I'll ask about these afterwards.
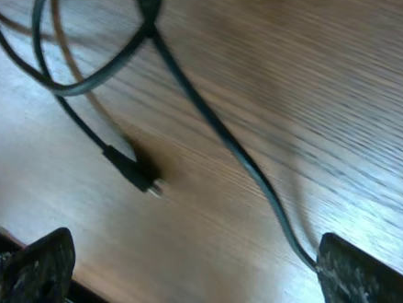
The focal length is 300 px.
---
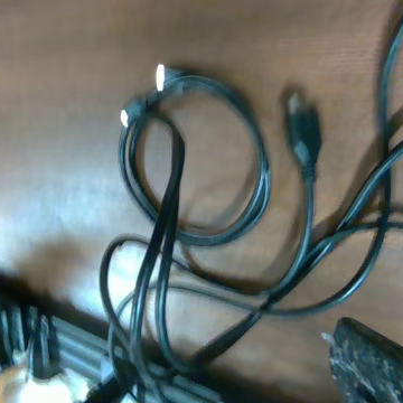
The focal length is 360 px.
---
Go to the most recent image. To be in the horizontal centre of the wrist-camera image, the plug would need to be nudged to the left.
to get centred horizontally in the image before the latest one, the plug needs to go right.
